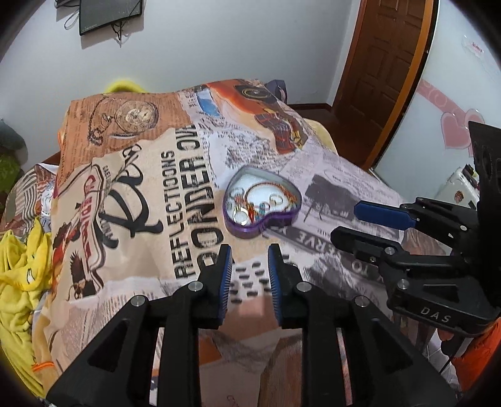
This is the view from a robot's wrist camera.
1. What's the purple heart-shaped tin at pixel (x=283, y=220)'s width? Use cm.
~9.7 cm
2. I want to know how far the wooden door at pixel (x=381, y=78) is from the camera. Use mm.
~1200 mm
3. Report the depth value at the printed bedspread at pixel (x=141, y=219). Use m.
~0.225 m
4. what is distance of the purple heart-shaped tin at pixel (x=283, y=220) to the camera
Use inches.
~9.7 in
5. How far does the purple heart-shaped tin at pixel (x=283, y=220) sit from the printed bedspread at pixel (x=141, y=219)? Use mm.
~189 mm
